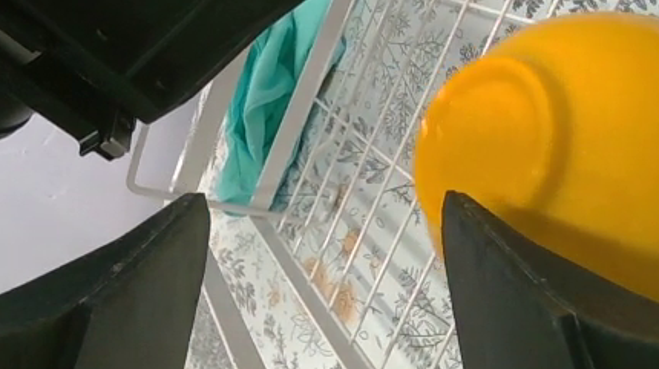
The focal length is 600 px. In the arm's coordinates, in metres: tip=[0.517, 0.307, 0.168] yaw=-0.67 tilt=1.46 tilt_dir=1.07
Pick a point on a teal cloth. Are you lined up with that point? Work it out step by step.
Teal cloth: at (279, 52)
Spot straight below the gripper: (657, 286)
Gap right in the picture ≈ -0.227 m
Gap up in the picture ≈ 0.224 m
Picture right, in the arm's axes = (cos(yaw), sin(yaw)) = (cos(-0.67), sin(-0.67)) = (0.784, -0.621)
Picture up, in the arm's axes = (-sin(yaw), cos(yaw)) = (0.621, 0.784)
Move = gap right · picture right + gap up · picture up = -0.227 · (0.784, -0.621) + 0.224 · (0.621, 0.784) = (-0.039, 0.317) m
Target = tip + move = (0.517, 0.307) + (-0.039, 0.317) = (0.478, 0.624) m
Length of the move = √((-0.039)² + 0.317²) = 0.319 m
Lined up (within 0.02 m)? 0.319 ≥ 0.02, so no
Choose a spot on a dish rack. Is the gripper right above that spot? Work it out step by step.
Dish rack: at (334, 210)
Spot straight below the gripper: (657, 286)
Gap right in the picture ≈ -0.210 m
Gap up in the picture ≈ 0.096 m
Picture right, in the arm's axes = (cos(yaw), sin(yaw)) = (cos(-0.67), sin(-0.67)) = (0.784, -0.621)
Picture up, in the arm's axes = (-sin(yaw), cos(yaw)) = (0.621, 0.784)
Move = gap right · picture right + gap up · picture up = -0.210 · (0.784, -0.621) + 0.096 · (0.621, 0.784) = (-0.105, 0.206) m
Target = tip + move = (0.517, 0.307) + (-0.105, 0.206) = (0.412, 0.513) m
Length of the move = √((-0.105)² + 0.206²) = 0.231 m
Lined up (within 0.02 m)? 0.231 ≥ 0.02, so no
